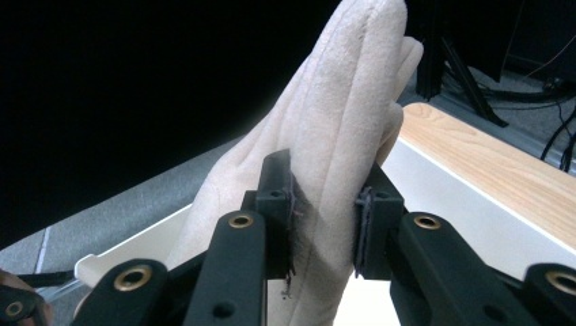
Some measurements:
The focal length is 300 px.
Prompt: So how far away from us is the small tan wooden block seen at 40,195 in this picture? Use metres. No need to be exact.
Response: Not visible

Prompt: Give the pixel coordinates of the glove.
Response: 340,116

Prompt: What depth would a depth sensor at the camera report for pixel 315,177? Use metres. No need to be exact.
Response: 0.09

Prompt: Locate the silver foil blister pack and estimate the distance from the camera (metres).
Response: Not in the image

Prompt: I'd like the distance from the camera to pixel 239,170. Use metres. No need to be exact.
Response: 0.15

